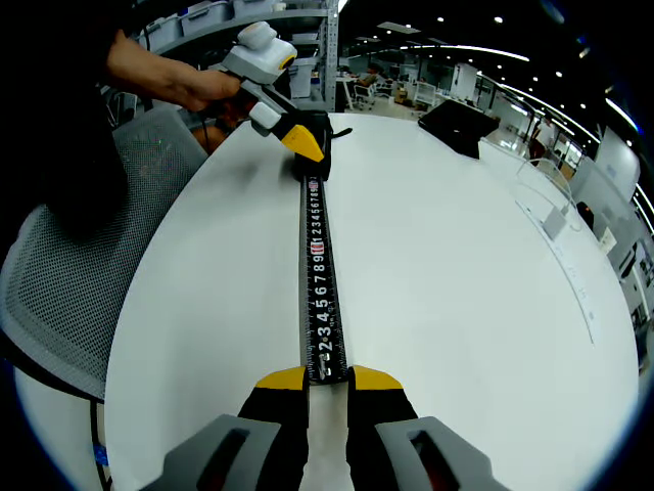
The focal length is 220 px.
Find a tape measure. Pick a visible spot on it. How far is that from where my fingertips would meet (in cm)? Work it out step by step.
Where the fingertips would meet: at (336, 358), depth ≈ 12.5 cm
Tape measure: at (323, 327), depth ≈ 12.9 cm
Forward = object depth - fingertip depth = 12.9 - 12.5 = 0.4 cm
Right of the fingertips ≈ -0.8 cm
Down from the fingertips ≈ -2.0 cm
Straight-line distance = √(forward² + right² + down²) = √(0.4² + (-0.8)² + (-2.0)²) = 2.2 cm
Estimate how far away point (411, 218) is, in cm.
22.9
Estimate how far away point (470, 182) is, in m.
0.310
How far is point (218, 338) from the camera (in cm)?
13.7
